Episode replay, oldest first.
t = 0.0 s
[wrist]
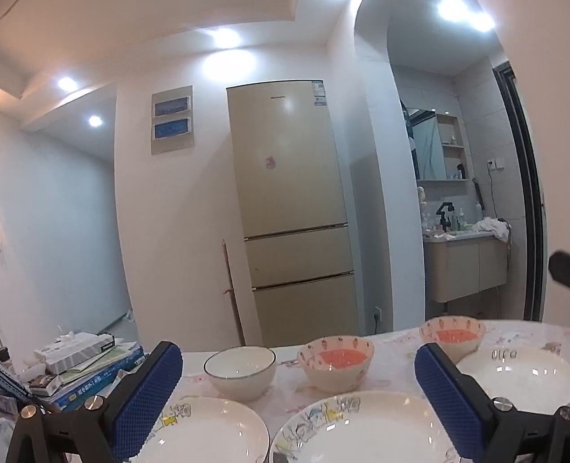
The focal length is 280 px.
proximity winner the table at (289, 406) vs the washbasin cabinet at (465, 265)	The table.
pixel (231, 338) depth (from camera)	176 centimetres.
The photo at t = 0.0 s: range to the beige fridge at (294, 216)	134 centimetres.
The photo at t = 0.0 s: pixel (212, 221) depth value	179 centimetres.
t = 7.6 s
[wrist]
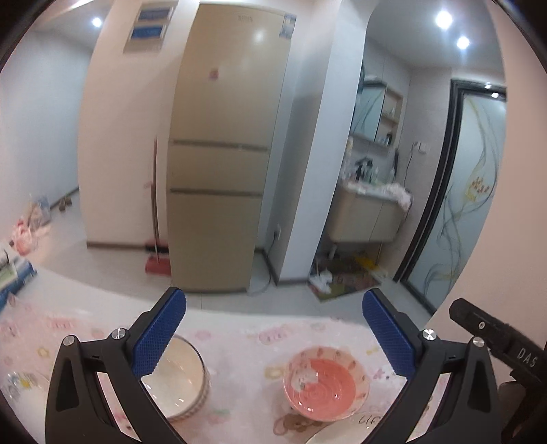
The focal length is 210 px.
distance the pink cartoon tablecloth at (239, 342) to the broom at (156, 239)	123 centimetres.
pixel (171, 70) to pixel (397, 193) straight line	200 centimetres.
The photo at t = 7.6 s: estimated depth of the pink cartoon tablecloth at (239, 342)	32 centimetres.
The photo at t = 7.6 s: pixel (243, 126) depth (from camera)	93 centimetres.
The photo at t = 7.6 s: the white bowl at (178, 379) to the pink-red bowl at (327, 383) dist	22 centimetres.
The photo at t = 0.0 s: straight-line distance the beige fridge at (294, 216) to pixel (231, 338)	99 centimetres.
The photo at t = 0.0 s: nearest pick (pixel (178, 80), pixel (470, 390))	Pixel (470, 390).
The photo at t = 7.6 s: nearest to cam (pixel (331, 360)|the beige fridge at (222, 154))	Pixel (331, 360).
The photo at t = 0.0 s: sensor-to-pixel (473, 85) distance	179 centimetres.
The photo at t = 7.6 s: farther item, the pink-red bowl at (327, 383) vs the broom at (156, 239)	The broom.
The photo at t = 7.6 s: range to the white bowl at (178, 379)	20 centimetres.
